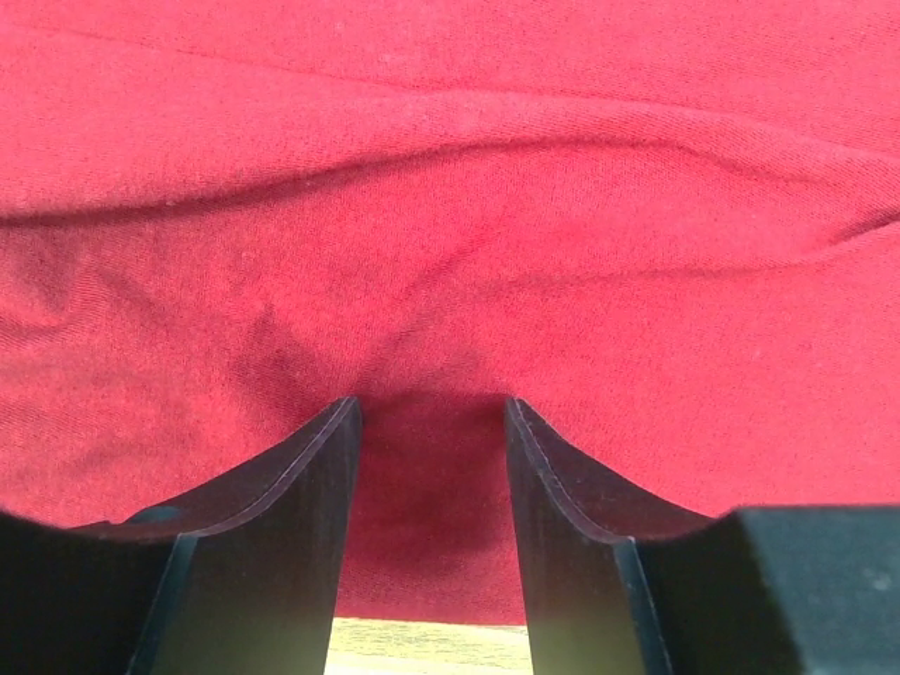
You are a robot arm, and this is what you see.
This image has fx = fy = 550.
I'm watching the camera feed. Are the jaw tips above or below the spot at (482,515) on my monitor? above
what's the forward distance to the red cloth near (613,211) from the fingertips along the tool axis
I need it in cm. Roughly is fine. 4 centimeters
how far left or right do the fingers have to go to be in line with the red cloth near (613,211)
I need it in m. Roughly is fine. right: 0.05 meters
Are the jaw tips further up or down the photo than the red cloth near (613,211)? down
